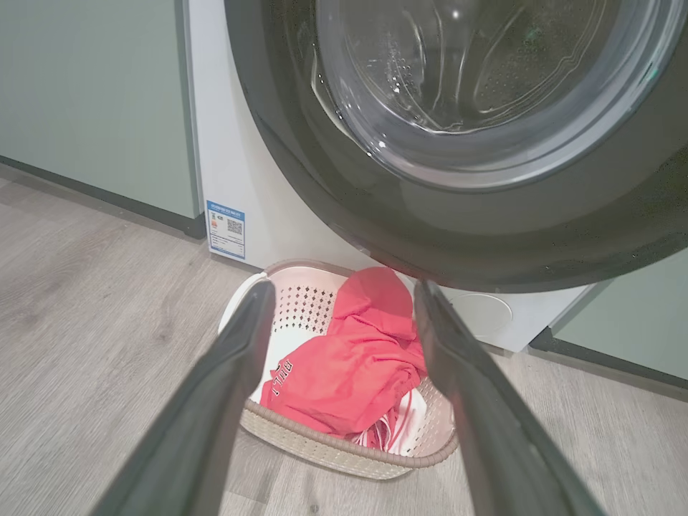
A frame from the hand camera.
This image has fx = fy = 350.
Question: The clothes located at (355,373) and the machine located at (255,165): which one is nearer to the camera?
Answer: The clothes

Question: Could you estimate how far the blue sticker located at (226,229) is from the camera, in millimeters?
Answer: ~637 mm

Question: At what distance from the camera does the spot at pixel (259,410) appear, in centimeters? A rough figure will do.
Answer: ~36 cm

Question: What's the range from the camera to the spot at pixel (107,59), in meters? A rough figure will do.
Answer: ~0.50 m

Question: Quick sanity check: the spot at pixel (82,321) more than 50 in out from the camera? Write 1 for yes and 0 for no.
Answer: 0

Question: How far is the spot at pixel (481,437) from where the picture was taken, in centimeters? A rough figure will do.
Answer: ~6 cm

